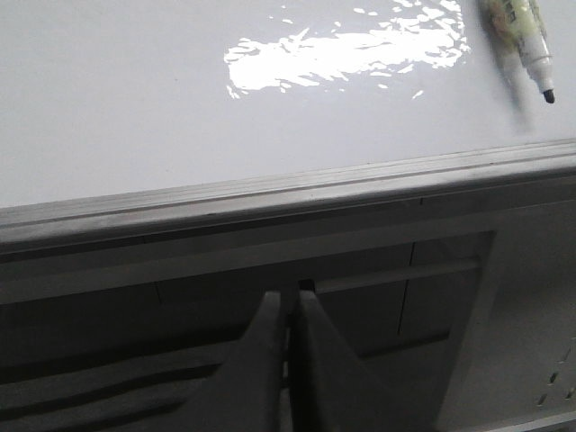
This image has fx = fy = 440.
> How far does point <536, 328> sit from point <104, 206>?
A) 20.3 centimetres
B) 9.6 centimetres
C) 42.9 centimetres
C) 42.9 centimetres
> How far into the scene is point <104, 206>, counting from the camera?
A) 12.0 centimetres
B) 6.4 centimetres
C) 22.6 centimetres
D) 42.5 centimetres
C) 22.6 centimetres
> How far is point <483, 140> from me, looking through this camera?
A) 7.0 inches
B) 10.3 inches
B) 10.3 inches
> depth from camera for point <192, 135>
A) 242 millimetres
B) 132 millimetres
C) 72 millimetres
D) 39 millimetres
A) 242 millimetres
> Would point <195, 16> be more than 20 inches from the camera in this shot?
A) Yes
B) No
B) No
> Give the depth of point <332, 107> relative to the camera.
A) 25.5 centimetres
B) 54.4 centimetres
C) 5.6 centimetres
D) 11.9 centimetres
A) 25.5 centimetres
